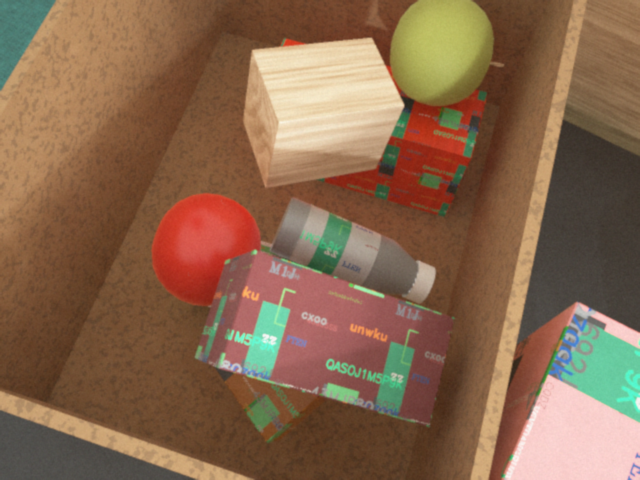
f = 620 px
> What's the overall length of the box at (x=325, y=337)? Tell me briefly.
About 13.9 cm, I think.
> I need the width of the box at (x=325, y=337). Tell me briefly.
It measures about 6.1 cm.
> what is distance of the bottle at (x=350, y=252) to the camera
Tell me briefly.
Roughly 44.7 cm from the viewpoint.
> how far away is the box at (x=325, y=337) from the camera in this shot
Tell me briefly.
The box at (x=325, y=337) sits about 32.8 cm away.
